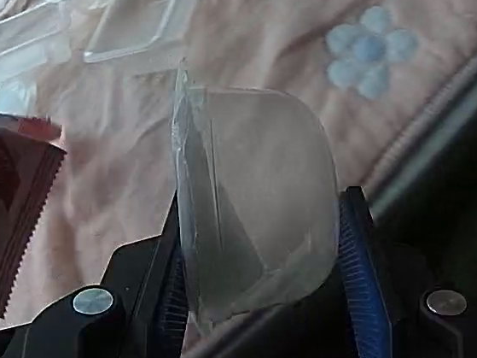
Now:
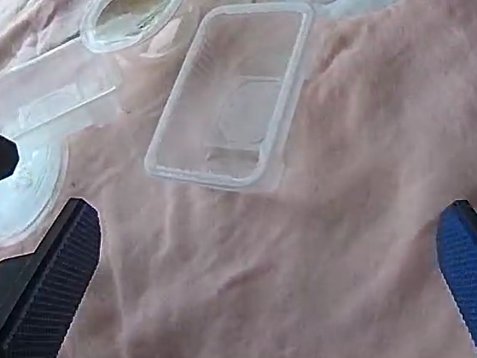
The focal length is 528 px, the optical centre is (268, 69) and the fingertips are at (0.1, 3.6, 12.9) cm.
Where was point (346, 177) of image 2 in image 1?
[228, 41]
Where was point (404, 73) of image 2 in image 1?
out of view
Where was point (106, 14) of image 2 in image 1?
out of view
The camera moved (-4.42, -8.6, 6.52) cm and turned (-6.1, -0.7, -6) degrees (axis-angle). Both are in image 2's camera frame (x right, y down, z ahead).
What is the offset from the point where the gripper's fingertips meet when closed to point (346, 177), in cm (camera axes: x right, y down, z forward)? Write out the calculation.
In image 1: (228, 41)
Lens distortion: small
With the camera's turn undone = (228, 41) rotated by (6.1, 0.7, 6) degrees = (240, -20)
Shift in y = -20 - 177 = -197 px
Pixels from centre = -20 - 69 = -89 px
Depth = (focal length * move down - pixels from centre * move ahead) / shift = (528 * (-8.6) - (-89) * 6.52) / (-197) = (-4540.8 - (-580.28)) / (-197) = -3960.52 / (-197) = 20.1 cm
Right of the camera ≈ 3.1 cm
Down from the camera ≈ 4.2 cm
From the fingertips = (right, down, depth) - fingertips = (3.1, 4.2, 20.1) - (0.1, 3.6, 12.9) = (3.0, 0.6, 7.2) cm
Would the fingertips close on that exact spot? no
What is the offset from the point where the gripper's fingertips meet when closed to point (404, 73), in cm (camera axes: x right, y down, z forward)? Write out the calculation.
In image 1: out of view, so can't triangulate
Estimated depth ≈ 21.7 cm
Right of the camera = (x - centre x) * depth / focal length = (404 - 268) * 21.7 / 528 = 5.6 cm
Down from the camera = (y - centre y) * depth / focal length = (73 - 69) * 21.7 / 528 = 0.2 cm
From the fingertips = (right, down, depth) - fingertips = (5.6, 0.2, 21.7) - (0.1, 3.6, 12.9) = (5.5, -3.4, 8.8) cm
Would the fingertips close on that exact spot? no
